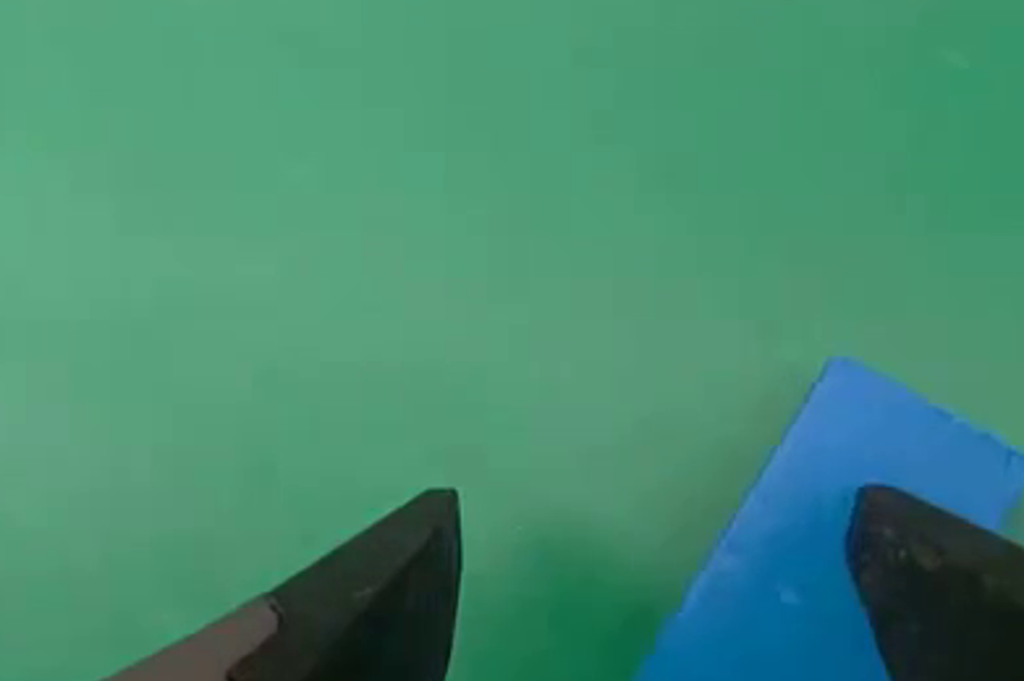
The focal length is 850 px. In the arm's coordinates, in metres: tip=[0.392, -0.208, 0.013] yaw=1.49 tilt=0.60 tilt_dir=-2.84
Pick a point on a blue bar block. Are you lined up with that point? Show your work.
Blue bar block: at (821, 595)
Going straight down, the gripper lands at: (674, 524)
Gap right in the image ≈ 0.020 m
Gap up in the image ≈ -0.009 m
Image right, in the arm's axes = (cos(yaw), sin(yaw)) = (cos(1.49), sin(1.49)) = (0.081, 0.997)
Image up, in the arm's axes = (-sin(yaw), cos(yaw)) = (-0.997, 0.081)
Move = gap right × image right + gap up × image up = 0.020 × (0.081, 0.997) + (-0.009) × (-0.997, 0.081) = (0.011, 0.019) m
New position = tip + move = (0.392, -0.208) + (0.011, 0.019) = (0.403, -0.189) m
Distance to move = √(0.011² + 0.019²) = 0.022 m
Lined up (within 0.02 m)? 0.022 ≥ 0.02, so no
